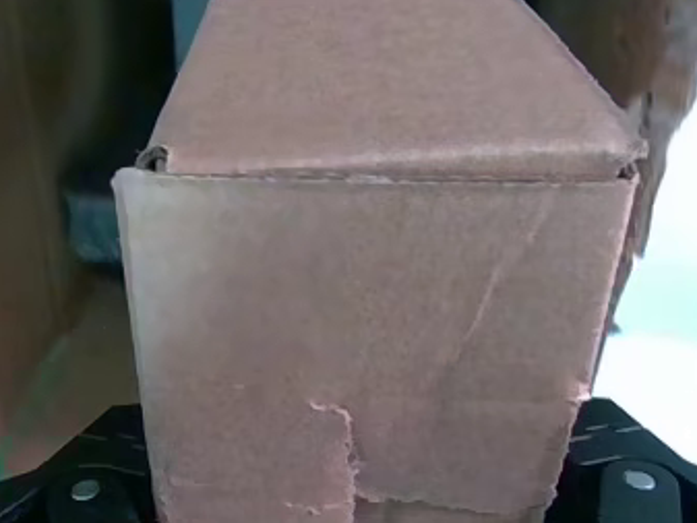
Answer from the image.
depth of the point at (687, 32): 30.8 cm
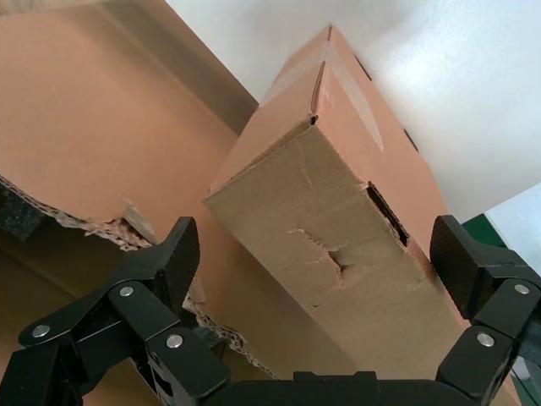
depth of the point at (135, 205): 24.9 cm
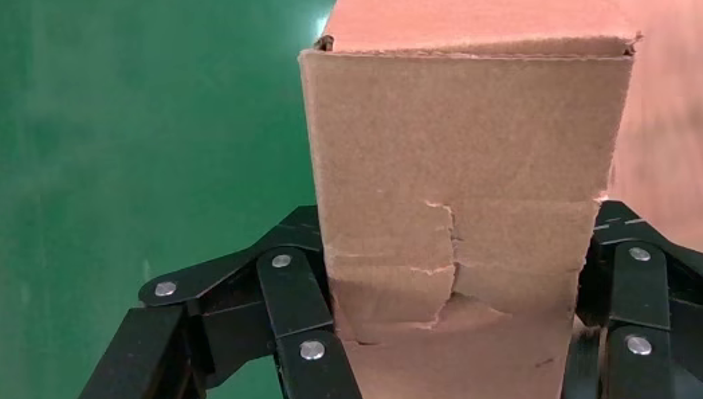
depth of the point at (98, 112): 57.6 cm
